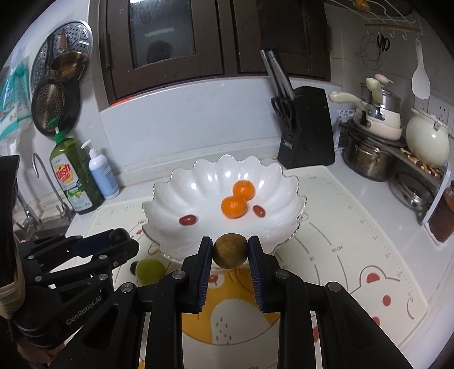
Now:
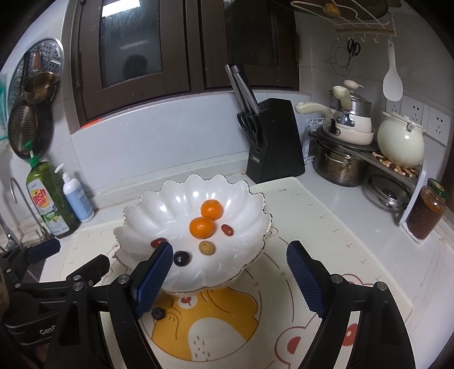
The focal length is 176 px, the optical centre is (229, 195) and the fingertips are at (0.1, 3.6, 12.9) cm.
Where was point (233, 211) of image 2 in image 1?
[265, 192]
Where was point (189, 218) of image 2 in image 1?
[220, 197]
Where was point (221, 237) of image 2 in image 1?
[253, 218]
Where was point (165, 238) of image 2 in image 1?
[194, 215]
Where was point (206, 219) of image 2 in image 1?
[240, 198]
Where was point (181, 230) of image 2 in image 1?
[211, 209]
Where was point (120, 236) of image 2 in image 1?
[148, 210]
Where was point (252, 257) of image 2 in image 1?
[285, 237]
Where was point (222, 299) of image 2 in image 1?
[249, 280]
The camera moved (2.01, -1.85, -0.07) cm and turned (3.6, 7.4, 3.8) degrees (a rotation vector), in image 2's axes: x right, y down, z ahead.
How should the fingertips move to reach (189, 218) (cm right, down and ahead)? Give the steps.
In image 1: (220, 197)
Lens distortion: small
Without the rotation = (220, 197) rotated by (-3.6, -7.4, -3.8) degrees = (197, 210)
Parallax in x = 197 - 189 = 8 px, too small to triangulate
Depth by eye ~ 38.0 cm
Right of the camera ~ -8.9 cm
Down from the camera ~ 5.2 cm
Offset = (right, down, depth) - fingertips = (-8.9, 5.2, 38.0) - (0.1, 3.6, 12.9) = (-9.0, 1.6, 25.1) cm
Between the fingers? no
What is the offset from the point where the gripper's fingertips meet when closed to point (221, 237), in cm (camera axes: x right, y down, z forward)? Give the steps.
In image 1: (253, 218)
Lens distortion: small
Without the rotation = (253, 218) rotated by (-3.6, -7.4, -3.8) degrees = (232, 228)
Parallax in x = 232 - 221 = 11 px
Pixels from centre = 232 - 229 = 3 px
Depth = (focal length * move right - pixels from centre * move ahead) / parallax = (176 * 2.01 - 3 * (-0.07)) / 11 = (353.76 - (-0.21)) / 11 = 353.97 / 11 = 32.2 cm
Right of the camera ~ -1.4 cm
Down from the camera ~ 8.0 cm
Offset = (right, down, depth) - fingertips = (-1.4, 8.0, 32.2) - (0.1, 3.6, 12.9) = (-1.5, 4.4, 19.3) cm
Between the fingers? no
